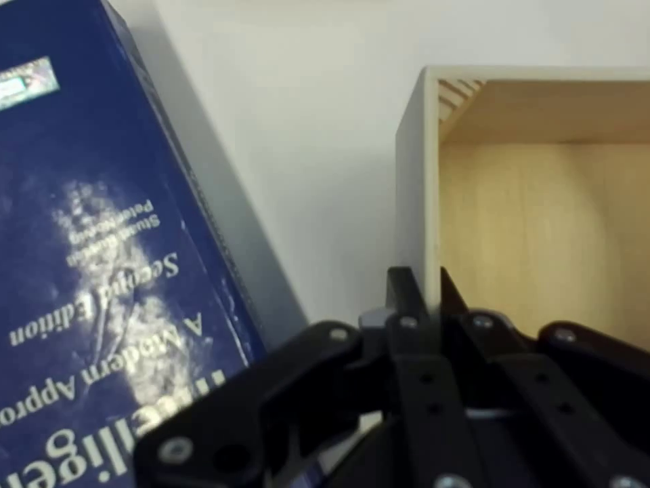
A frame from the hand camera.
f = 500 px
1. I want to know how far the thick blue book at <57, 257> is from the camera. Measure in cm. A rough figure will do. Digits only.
17
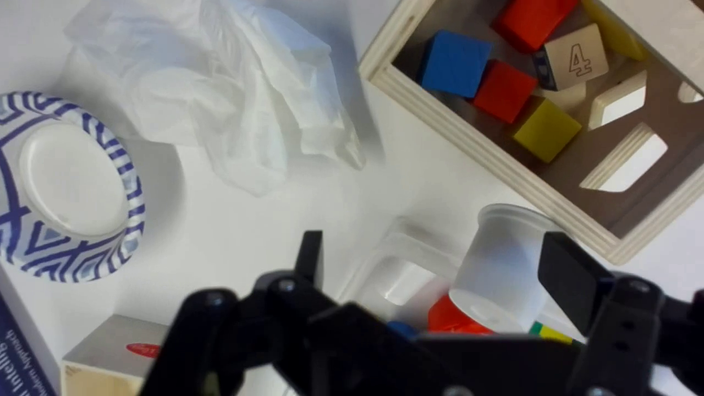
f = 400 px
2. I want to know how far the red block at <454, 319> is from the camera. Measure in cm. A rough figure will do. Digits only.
31
